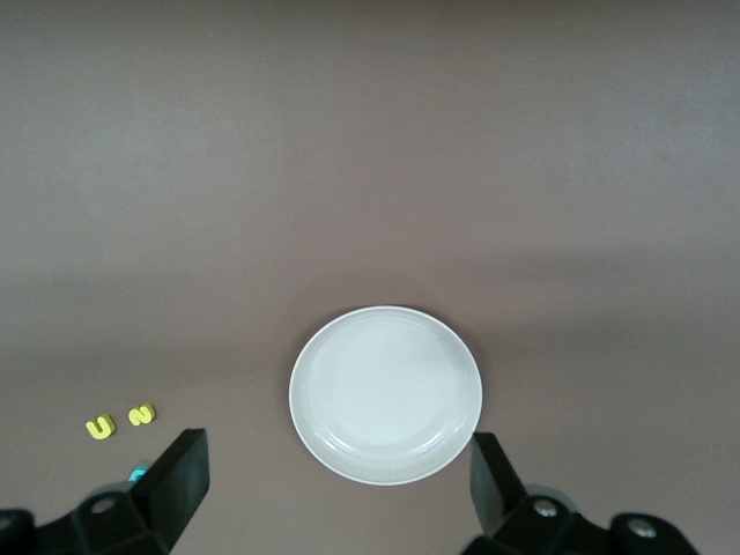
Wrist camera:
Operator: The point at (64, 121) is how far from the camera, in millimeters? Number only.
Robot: 436
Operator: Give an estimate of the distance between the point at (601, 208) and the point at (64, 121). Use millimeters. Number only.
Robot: 539
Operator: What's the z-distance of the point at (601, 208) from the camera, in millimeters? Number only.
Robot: 443
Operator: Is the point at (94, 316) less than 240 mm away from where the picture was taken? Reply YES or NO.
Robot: NO
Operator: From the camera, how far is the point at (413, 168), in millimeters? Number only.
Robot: 439
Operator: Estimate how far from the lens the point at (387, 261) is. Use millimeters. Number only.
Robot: 457
